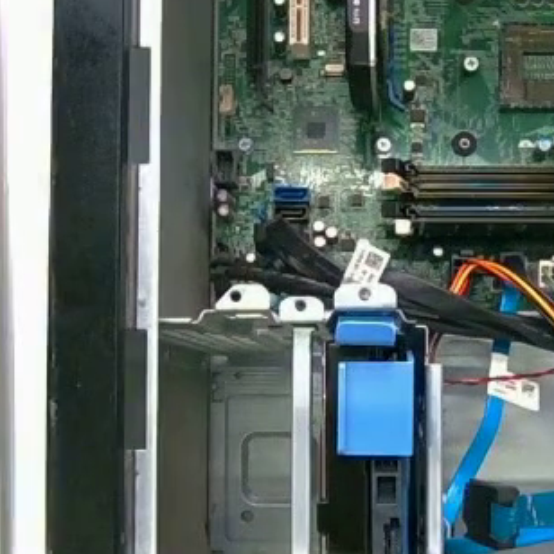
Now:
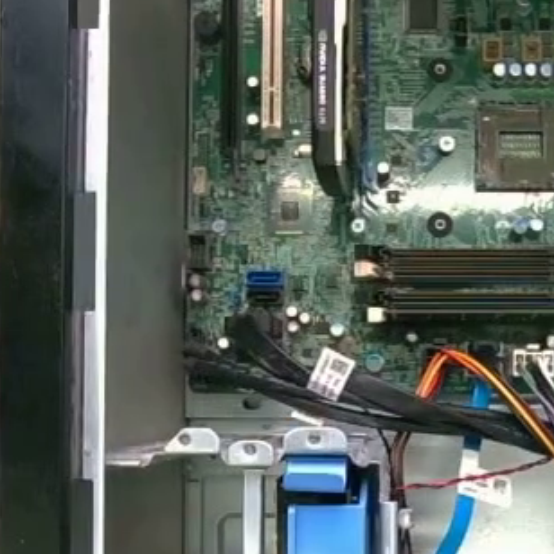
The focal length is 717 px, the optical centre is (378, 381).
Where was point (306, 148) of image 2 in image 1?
[333, 64]
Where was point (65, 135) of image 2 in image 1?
out of view
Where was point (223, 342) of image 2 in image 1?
[251, 257]
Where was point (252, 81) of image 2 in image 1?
[279, 0]
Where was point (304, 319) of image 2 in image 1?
[331, 234]
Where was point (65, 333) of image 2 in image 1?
[122, 184]
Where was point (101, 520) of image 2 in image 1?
[155, 371]
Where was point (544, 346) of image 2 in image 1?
out of view
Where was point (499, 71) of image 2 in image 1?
out of view
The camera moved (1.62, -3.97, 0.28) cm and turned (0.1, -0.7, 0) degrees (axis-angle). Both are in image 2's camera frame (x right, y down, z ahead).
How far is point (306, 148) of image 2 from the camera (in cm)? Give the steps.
In image 1: (333, 64)
Lens distortion: small
Corrected for the turn = (333, 64) rotated by (-0.1, 0.7, 0) degrees = (342, 66)
Parallax in y = 66 − 148 = -82 px
Pixels from centre = 66 − 381 = -315 px
Depth = (focal length × move down − pixels from centre × move ahead) / parallax = (717 × (-3.97) − (-315) × 0.28) / (-82) = (-2846.49 − (-88.2)) / (-82) = -2758.29 / (-82) = 33.6 cm
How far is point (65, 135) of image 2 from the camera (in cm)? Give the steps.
In image 1: out of view, so can't triangulate
Estimated depth ≈ 18.5 cm
